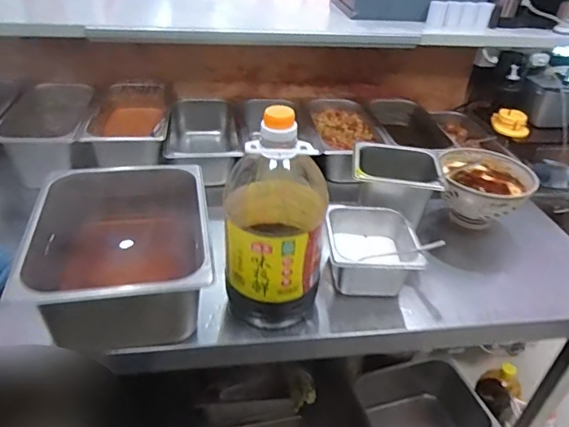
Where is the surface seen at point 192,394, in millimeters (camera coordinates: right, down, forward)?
(-258, 507, 1315)

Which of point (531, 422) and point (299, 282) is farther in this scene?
point (531, 422)

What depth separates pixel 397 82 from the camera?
53.21 inches

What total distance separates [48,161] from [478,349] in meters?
1.486

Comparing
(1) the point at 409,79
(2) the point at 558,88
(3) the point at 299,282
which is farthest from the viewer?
(1) the point at 409,79

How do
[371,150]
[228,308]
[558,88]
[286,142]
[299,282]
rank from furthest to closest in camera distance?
[558,88], [371,150], [228,308], [299,282], [286,142]

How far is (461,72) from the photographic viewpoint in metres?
1.350

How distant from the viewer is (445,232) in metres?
1.070

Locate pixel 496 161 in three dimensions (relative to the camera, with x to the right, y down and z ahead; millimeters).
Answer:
(463, -113, 1036)

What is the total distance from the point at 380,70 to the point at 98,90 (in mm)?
756

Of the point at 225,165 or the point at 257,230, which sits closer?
the point at 257,230

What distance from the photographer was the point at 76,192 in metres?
0.789

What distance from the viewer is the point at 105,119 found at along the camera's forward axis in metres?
1.161

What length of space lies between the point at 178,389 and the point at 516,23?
1353 millimetres

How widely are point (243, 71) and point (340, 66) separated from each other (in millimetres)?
267

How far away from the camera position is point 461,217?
3.364 feet

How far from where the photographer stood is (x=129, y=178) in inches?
31.98

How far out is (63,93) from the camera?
3.776 ft

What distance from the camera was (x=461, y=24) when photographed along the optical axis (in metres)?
1.265

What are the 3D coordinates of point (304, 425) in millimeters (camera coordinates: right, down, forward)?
(56, 589, 1309)

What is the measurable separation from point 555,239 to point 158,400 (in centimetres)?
108.4

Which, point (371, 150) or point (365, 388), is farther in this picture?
point (365, 388)

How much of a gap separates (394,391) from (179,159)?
3.022 feet
